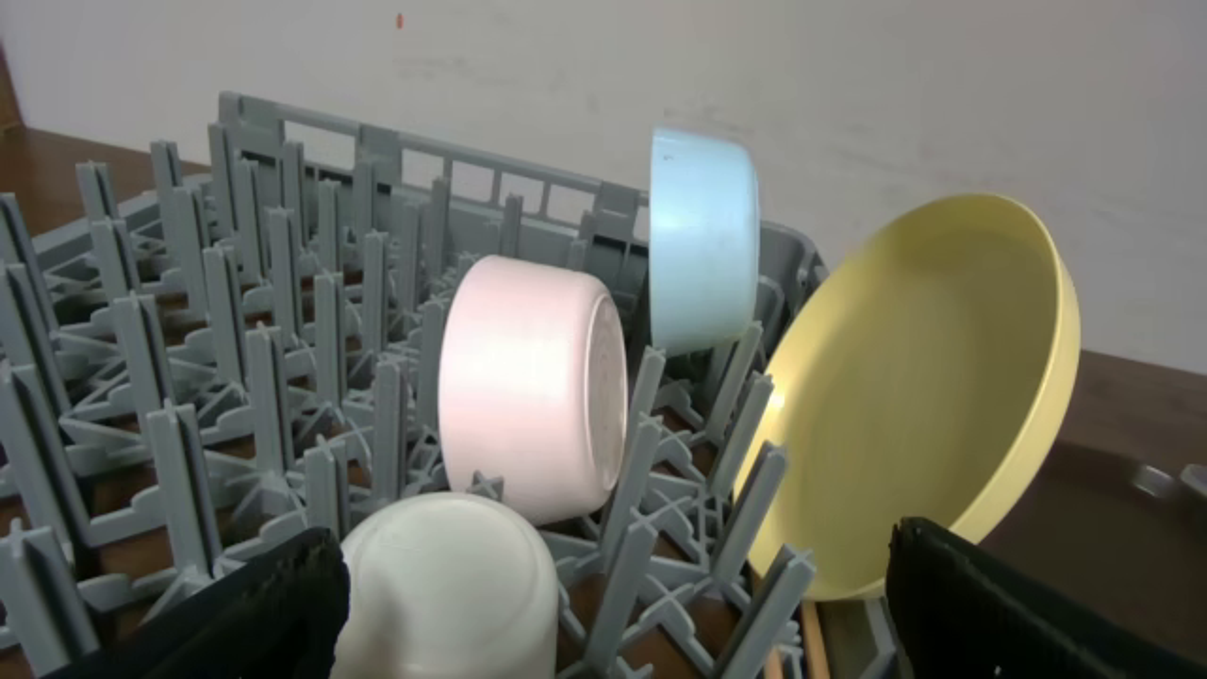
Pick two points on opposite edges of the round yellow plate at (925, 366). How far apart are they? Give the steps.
Physical span ~ 16.9 cm
Edge pixels: (813, 599), (1012, 201)
Span in pixels = sqrt((1012 - 813)**2 + (599 - 201)**2) = 445 px
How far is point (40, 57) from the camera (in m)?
0.545
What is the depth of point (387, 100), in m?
0.546
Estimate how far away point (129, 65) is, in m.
0.544
